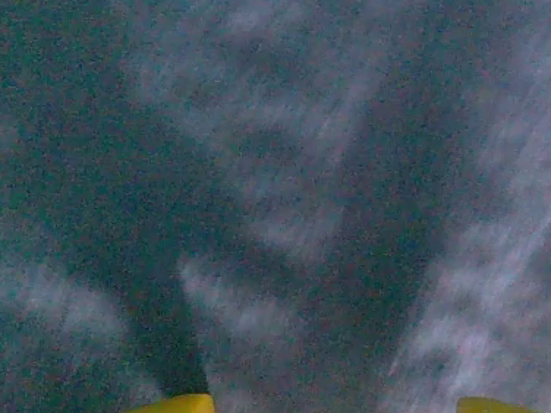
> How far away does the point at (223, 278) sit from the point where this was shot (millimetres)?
90
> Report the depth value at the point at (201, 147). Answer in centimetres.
8.4
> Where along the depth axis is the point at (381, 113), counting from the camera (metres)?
0.086
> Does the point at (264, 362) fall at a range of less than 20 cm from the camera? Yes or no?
Yes.
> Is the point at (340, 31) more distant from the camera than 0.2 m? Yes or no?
No.
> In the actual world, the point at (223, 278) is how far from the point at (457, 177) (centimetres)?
4.1
